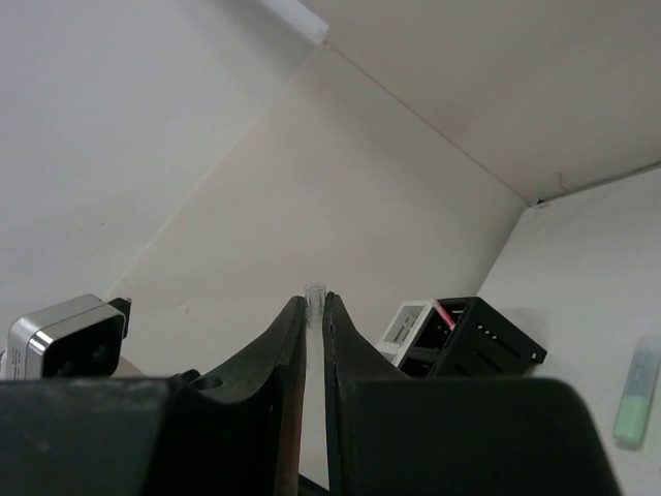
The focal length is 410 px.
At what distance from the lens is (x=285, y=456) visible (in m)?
0.067

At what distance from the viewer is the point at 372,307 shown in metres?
0.783

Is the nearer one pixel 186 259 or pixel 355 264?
pixel 186 259

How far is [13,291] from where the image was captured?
25.75 inches

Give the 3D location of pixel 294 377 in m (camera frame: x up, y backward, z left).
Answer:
(-0.025, -0.080, 0.007)

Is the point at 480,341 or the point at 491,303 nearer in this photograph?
the point at 480,341

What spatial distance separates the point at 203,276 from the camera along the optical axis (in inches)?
28.34

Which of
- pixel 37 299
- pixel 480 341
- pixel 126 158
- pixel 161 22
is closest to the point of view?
pixel 480 341

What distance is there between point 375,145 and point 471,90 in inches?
8.15

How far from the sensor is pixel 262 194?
2.512ft

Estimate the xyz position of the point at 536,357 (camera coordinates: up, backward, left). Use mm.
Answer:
(-142, -541, -273)

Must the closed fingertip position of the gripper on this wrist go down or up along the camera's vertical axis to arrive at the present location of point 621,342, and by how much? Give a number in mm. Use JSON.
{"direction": "down", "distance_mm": 86}

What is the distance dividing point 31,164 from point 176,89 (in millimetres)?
279

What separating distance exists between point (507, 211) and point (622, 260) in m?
0.358

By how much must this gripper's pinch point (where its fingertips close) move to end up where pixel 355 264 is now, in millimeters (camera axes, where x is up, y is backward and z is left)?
(-6, -639, -50)

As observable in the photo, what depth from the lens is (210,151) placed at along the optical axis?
0.758 metres

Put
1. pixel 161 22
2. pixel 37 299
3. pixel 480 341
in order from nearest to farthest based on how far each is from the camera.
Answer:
1. pixel 480 341
2. pixel 37 299
3. pixel 161 22

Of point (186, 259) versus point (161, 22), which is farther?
point (161, 22)

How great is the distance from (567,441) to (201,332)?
2.391ft

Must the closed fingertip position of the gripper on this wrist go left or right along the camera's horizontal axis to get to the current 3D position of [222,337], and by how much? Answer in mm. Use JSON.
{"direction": "left", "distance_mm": 187}

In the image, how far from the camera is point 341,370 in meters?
0.080

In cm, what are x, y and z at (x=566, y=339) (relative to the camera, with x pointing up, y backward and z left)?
(-11.7, -53.4, -30.9)

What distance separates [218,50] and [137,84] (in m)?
0.166

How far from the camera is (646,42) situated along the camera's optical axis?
502mm

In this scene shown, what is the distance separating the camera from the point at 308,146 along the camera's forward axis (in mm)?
801

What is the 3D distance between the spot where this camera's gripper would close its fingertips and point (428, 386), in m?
0.118

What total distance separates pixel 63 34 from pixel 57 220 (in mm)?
340
